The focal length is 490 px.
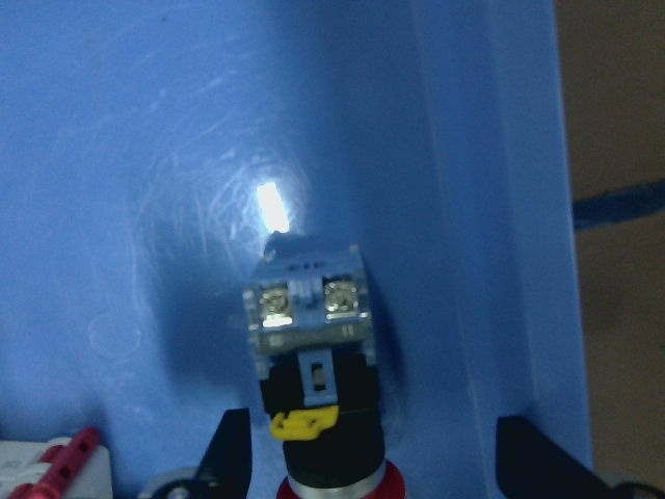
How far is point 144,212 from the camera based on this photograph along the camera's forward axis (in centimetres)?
14.4

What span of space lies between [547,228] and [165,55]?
0.391 ft

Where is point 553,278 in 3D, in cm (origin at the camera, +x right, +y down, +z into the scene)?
(6.7, 0.9, 15.2)

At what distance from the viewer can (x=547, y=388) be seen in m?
0.17

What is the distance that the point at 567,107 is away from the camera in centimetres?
14.2

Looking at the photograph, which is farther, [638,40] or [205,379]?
[205,379]

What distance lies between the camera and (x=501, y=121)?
0.451 ft

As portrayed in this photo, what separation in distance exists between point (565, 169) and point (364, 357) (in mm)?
80

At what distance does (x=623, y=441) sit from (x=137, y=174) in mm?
199

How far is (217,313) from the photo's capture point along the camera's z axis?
0.16m

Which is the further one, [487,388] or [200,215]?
[487,388]

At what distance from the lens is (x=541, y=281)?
0.499 ft

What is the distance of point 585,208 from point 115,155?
5.60 inches

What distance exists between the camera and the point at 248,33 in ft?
0.42

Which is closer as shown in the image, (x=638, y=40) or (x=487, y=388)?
(x=638, y=40)

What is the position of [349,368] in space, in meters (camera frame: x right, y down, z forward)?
(0.003, 0.033, 0.137)

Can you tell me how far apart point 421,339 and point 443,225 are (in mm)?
40

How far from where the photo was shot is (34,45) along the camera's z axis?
0.419ft

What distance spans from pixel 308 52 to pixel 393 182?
4.3cm

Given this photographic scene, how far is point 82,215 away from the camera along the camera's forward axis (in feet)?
0.47

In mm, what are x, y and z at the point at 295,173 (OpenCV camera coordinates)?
(-13, -22, 141)
